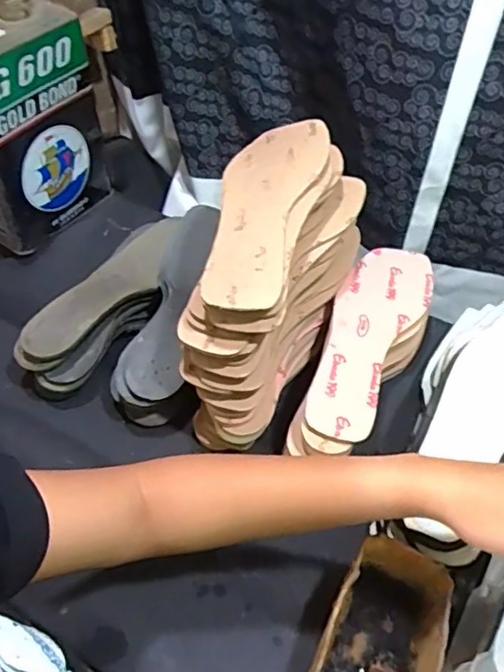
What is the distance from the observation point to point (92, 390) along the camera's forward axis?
22.44 inches

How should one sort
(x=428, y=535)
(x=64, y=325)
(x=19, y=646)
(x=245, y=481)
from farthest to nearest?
1. (x=64, y=325)
2. (x=428, y=535)
3. (x=245, y=481)
4. (x=19, y=646)

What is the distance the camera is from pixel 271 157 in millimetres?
523

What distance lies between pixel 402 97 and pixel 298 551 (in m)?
0.487

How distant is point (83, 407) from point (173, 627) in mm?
222

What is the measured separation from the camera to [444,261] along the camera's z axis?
770 mm

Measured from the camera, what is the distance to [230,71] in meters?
0.746

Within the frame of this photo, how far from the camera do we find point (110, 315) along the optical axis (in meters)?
0.570

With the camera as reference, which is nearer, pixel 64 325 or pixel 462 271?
pixel 64 325

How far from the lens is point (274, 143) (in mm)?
541

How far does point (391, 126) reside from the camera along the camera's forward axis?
656 mm

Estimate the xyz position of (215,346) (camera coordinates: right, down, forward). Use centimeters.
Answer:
(-2.9, 0.7, 44.0)

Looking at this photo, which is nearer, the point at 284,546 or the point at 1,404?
the point at 284,546

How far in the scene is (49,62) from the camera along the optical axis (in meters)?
0.575

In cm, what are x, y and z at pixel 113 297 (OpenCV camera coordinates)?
(-14.0, -3.9, 57.0)

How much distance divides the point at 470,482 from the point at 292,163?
30.8 cm

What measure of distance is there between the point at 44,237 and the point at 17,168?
0.108 m

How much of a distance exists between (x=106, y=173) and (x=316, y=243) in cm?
49.0

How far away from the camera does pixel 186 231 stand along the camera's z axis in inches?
24.87

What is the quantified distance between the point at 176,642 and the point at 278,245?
1.027ft

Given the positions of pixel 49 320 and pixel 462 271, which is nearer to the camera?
pixel 49 320

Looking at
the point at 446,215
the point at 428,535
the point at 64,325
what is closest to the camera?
the point at 428,535

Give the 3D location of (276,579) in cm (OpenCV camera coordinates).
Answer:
(1.9, 20.0, 47.8)
